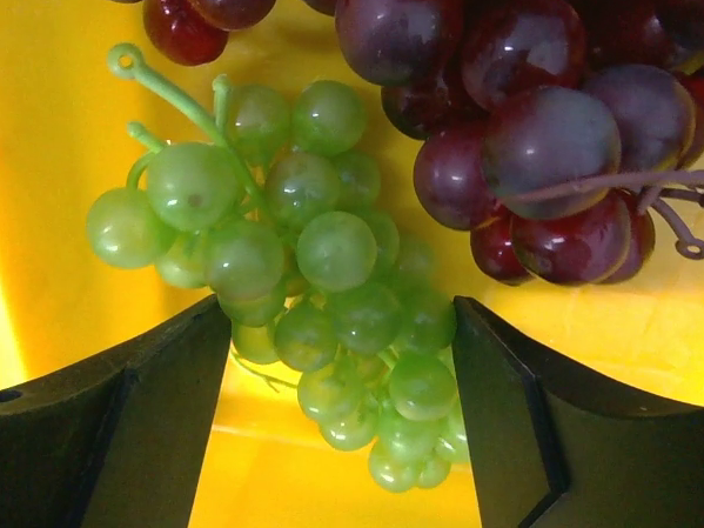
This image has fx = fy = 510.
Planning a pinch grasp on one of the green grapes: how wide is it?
18 mm.

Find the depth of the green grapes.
109 mm.

